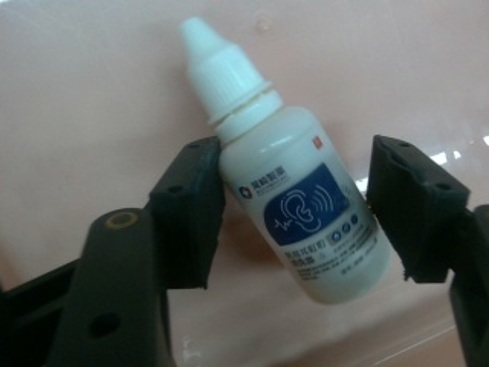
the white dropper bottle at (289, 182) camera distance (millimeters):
81
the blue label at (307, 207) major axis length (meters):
0.022
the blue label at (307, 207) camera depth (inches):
3.3
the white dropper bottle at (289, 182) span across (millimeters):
28
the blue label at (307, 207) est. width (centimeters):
1.3
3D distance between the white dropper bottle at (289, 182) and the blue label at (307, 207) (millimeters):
8
